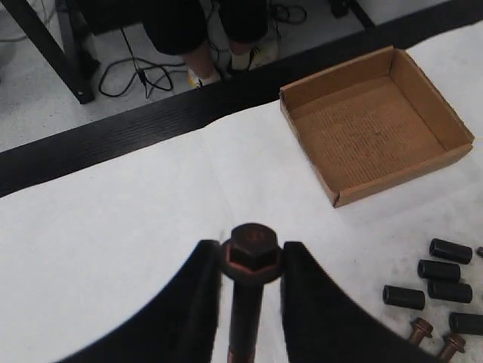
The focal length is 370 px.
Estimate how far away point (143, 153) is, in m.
0.47
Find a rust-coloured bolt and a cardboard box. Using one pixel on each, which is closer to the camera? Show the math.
Rust-coloured bolt: pixel (455, 344), depth ≈ 32.8 cm
Cardboard box: pixel (374, 128), depth ≈ 45.3 cm
Depths: 32.8 < 45.3
Closer to the camera: rust-coloured bolt
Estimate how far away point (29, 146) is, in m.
0.49
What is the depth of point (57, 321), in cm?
37.9
